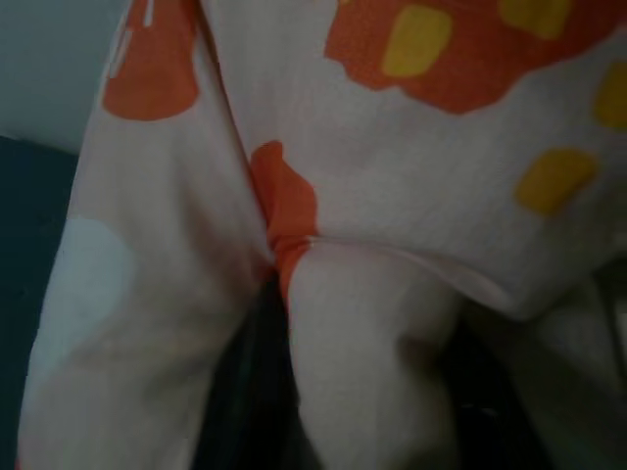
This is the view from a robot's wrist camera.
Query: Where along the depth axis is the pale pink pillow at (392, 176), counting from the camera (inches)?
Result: approx. 2.5 inches
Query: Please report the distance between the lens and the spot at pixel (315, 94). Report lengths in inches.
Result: approx. 2.6 inches
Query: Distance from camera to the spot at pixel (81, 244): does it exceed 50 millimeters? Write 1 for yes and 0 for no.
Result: 1
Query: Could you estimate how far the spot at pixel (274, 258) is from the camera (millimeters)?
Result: approx. 88 millimeters
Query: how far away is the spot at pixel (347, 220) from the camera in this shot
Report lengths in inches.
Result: approx. 2.6 inches
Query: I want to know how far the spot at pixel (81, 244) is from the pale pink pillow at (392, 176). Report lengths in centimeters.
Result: approx. 7.4 centimeters
